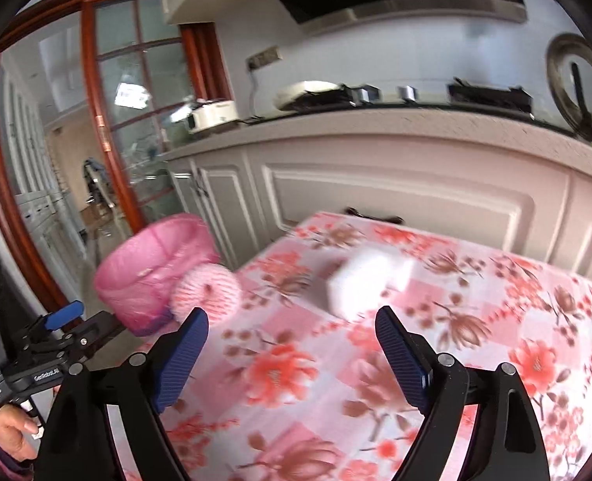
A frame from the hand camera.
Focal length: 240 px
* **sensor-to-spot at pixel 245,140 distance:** 57.3 cm
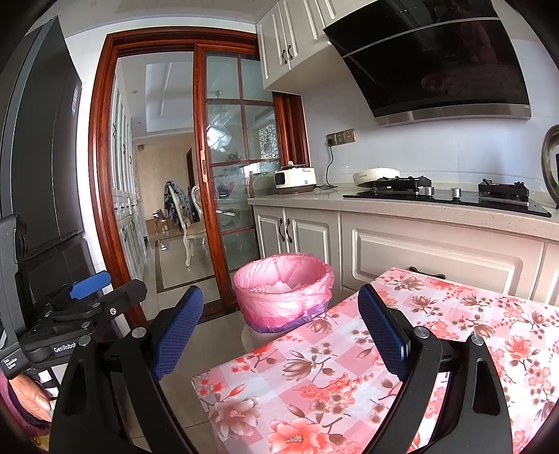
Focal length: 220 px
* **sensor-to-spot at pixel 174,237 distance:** 433.9 cm
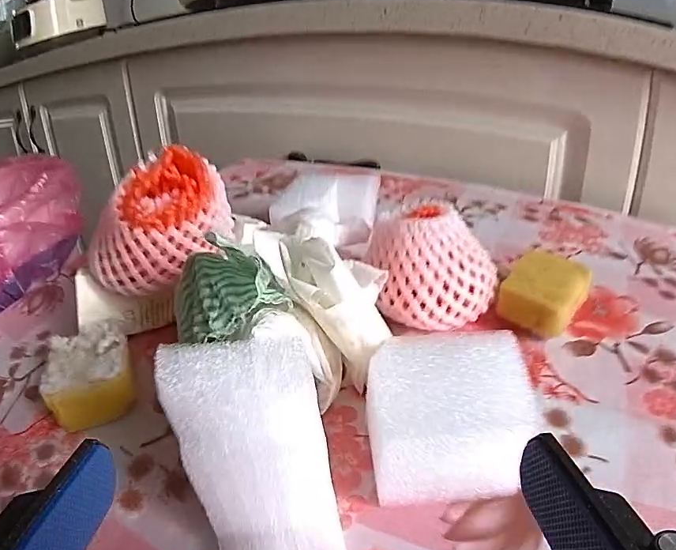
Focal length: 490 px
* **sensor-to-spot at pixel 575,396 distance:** 24.6 cm
